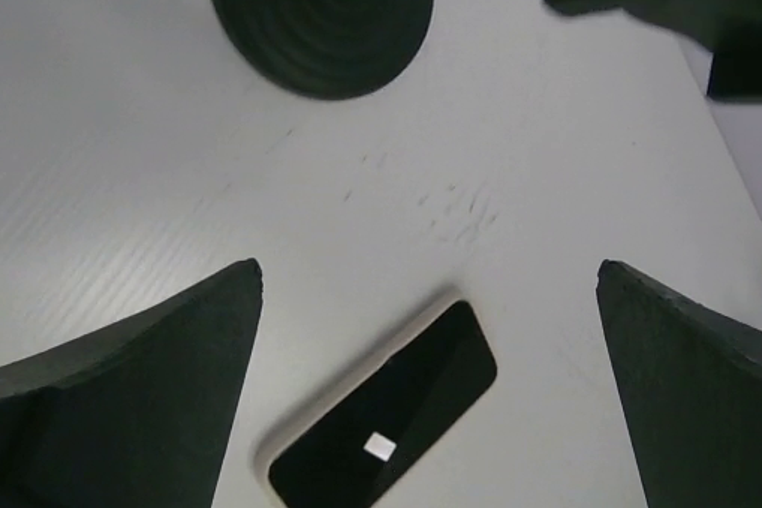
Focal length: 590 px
> Next: overall length of the phone.
A. 419 mm
B. 248 mm
C. 147 mm
D. 87 mm
C
